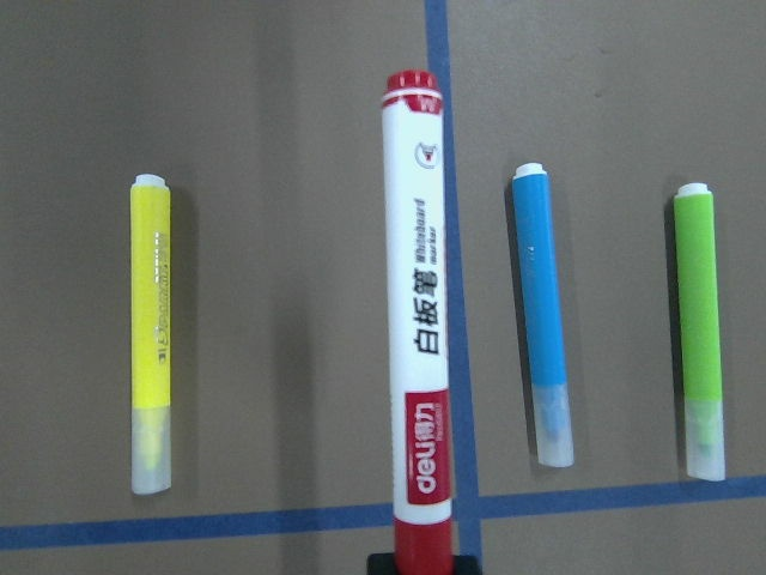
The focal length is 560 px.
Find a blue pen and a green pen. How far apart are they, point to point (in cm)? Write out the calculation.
Blue pen: pixel (530, 180), depth ≈ 25.8 cm
Green pen: pixel (692, 203), depth ≈ 26.3 cm
Gap in the image plane ≈ 7.9 cm
Depth gap = 26.3 − 25.8 = 0.5 cm
Total distance = √(gap in the image plane² + depth gap²) = √(7.9² + 0.5²) = 7.9 cm
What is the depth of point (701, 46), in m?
0.280
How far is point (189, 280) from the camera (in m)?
0.259
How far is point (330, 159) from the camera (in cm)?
26.6
